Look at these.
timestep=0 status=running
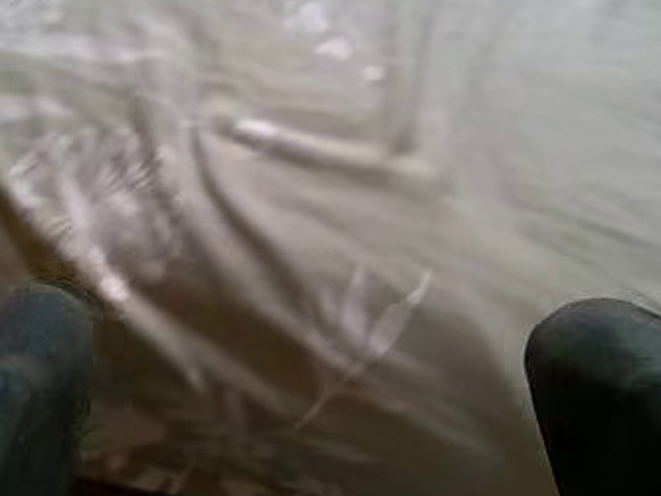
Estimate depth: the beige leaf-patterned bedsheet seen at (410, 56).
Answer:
38.0 centimetres.
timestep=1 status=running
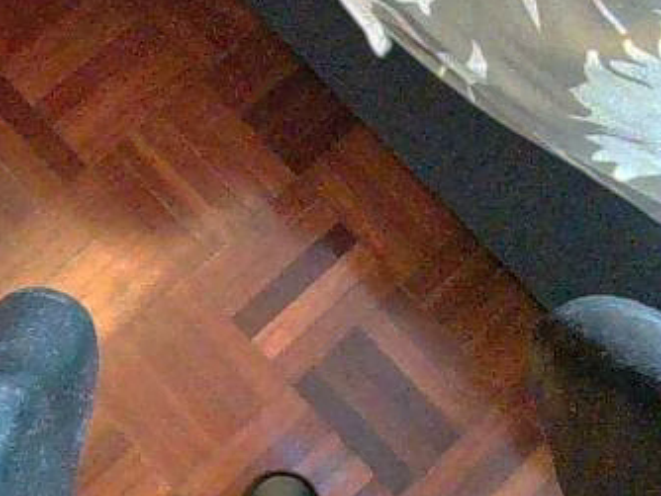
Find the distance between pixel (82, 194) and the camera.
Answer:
67.2 centimetres.
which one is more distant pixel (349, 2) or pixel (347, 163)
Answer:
Pixel (347, 163).
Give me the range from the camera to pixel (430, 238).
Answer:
70.2 centimetres.
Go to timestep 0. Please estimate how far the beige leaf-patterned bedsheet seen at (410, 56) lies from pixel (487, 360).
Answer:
14.9 centimetres.
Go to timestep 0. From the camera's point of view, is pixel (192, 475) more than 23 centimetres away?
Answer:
Yes.
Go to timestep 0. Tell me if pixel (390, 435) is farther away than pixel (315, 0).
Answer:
No.
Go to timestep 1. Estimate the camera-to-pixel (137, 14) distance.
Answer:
71.5 centimetres.
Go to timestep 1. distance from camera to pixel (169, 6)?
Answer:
72.0 centimetres.
